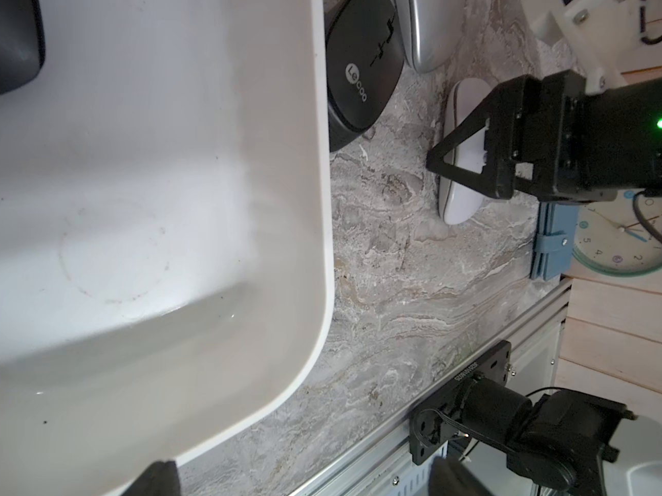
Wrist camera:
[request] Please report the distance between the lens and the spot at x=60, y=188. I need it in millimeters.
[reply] around 138 mm
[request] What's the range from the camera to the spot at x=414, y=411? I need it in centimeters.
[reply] around 36.3 cm
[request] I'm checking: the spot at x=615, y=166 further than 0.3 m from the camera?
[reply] nope
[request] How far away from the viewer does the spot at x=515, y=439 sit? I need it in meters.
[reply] around 0.349 m
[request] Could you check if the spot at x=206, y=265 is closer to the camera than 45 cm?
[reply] yep
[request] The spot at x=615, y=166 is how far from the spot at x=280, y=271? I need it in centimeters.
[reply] around 19.6 cm
